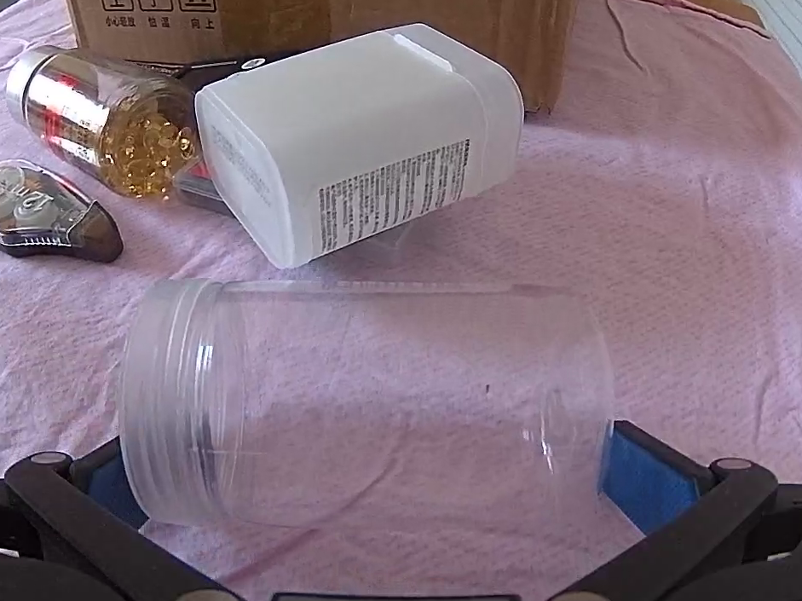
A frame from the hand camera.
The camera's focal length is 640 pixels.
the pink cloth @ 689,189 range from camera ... 23.1 centimetres
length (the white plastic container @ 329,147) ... 9.6 centimetres
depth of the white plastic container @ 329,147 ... 16.0 centimetres
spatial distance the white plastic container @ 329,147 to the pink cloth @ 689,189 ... 15.1 centimetres
